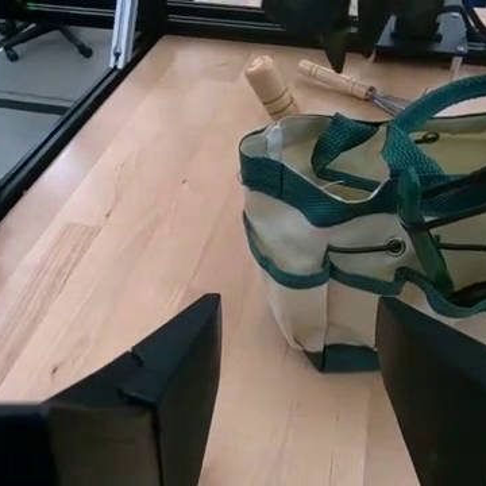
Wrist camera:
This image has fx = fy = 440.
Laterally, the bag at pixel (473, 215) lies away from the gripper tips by 0.080 m right.
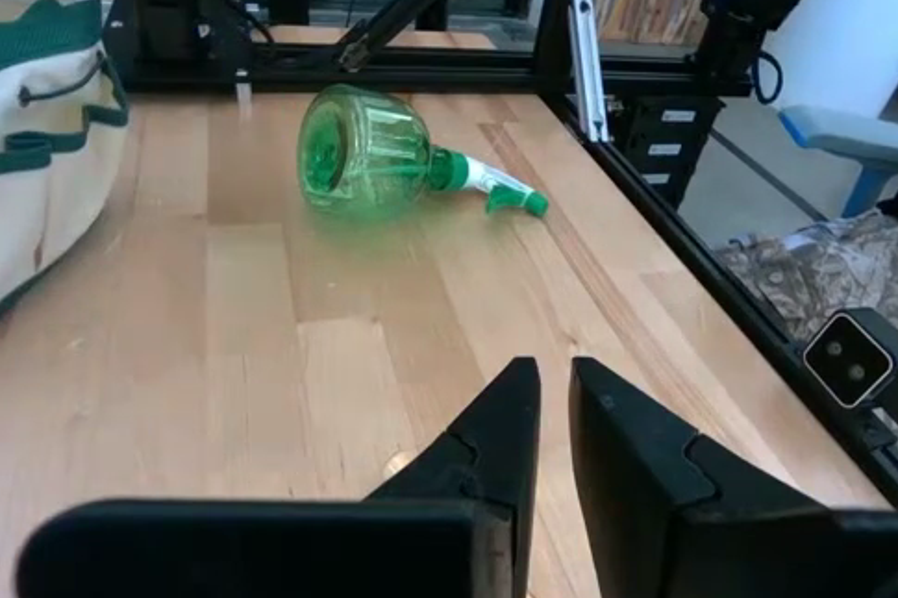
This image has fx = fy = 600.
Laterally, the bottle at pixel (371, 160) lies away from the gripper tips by 0.088 m left.
